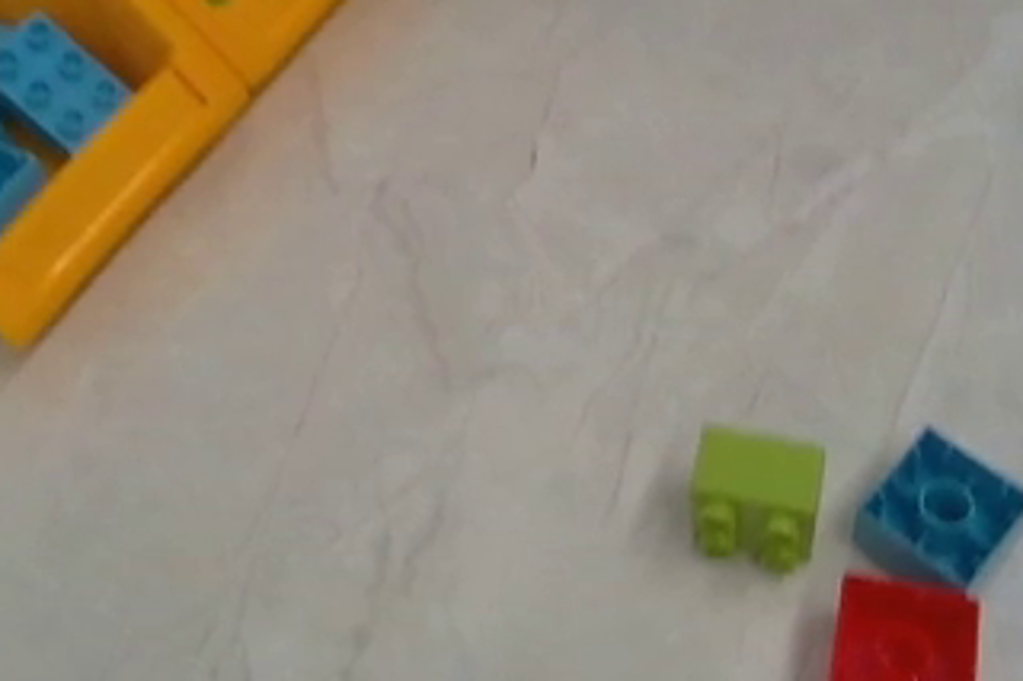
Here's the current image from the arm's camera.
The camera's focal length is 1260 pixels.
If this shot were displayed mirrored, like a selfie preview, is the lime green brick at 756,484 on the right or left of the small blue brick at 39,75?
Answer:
left
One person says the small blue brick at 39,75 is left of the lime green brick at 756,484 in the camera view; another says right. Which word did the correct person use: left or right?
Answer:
left
